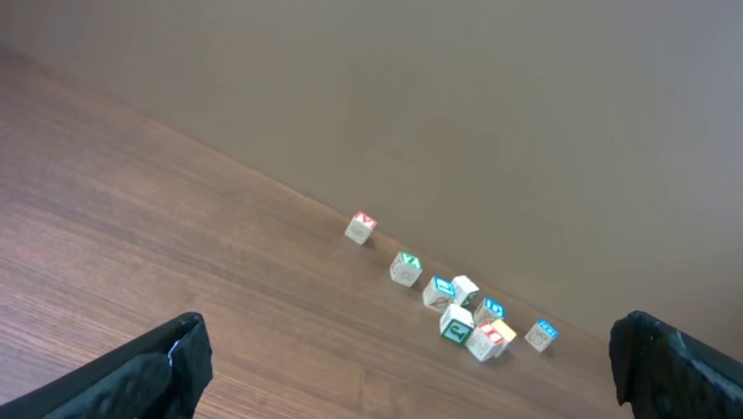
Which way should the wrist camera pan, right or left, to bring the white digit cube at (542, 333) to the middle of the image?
Right
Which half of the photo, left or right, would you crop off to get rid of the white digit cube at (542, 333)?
Right
